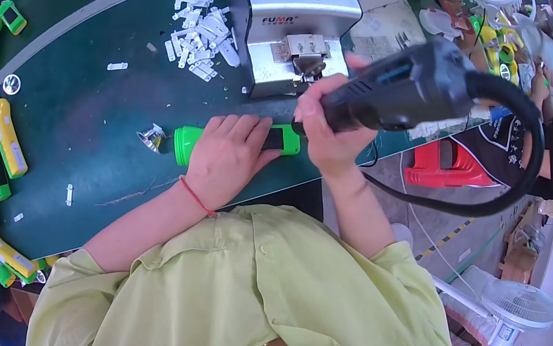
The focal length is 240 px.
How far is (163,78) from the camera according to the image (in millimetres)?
297

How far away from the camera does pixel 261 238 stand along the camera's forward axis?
242 mm

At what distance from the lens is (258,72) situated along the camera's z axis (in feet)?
0.82

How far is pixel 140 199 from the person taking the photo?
0.31m

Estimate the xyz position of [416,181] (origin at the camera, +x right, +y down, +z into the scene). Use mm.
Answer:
(788, 32, 1158)

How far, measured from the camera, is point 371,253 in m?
0.29

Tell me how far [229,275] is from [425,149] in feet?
4.19

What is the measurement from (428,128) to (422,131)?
25 mm

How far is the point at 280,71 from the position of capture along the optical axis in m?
0.26

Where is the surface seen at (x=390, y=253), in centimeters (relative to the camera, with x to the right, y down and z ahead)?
(15.9, 10.6, 28.4)

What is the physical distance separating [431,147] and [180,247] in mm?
1300

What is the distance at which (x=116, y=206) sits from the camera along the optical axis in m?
0.30

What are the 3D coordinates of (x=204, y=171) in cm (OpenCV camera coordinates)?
(-7.7, -0.2, 25.0)

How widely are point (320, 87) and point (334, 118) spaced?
0.104 ft

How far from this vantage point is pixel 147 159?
30.3 cm

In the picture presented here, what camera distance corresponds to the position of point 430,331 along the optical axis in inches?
6.35
